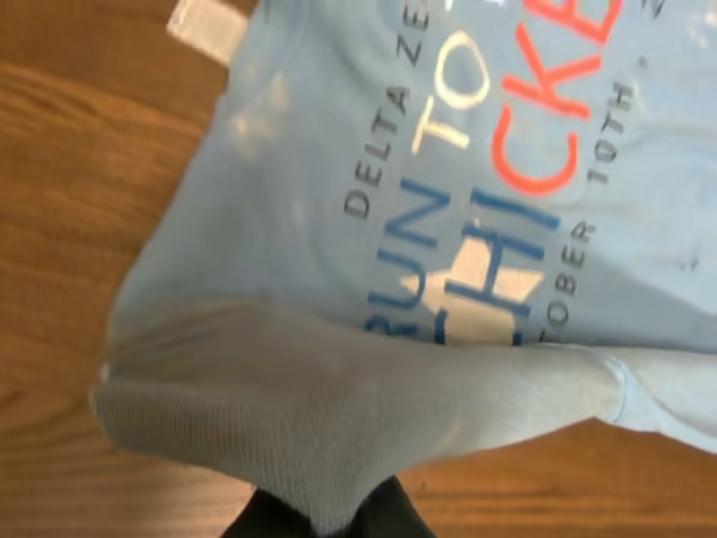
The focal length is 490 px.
### Find the distance between the spot at pixel x=147, y=220 and the camera. Report lengths in centimetres.
24.9

### Nearer to camera: the spot at pixel x=598, y=310, or the spot at pixel x=211, y=163?
spot at pixel x=211, y=163

### For this image, determine the depth of the small white tag at x=205, y=27. Report lengths in centimetres.
24.6

### How far back from the lens is the spot at pixel x=178, y=65? Report lengths in centimetres.
24.5

### I'd like the distance from the camera to the spot at pixel x=90, y=304. Report lengths in centimetres.
24.8

### What is the distance between the camera and the spot at pixel x=420, y=154? Report lengths in centimetres.
27.4

### How far would I have to move to get from the small white tag at x=205, y=27 to the spot at pixel x=147, y=220 in a straight line? Report lengths in centimetres.
10.4

### please estimate depth for the spot at pixel x=124, y=338
Report lengths in centimetres.
24.8

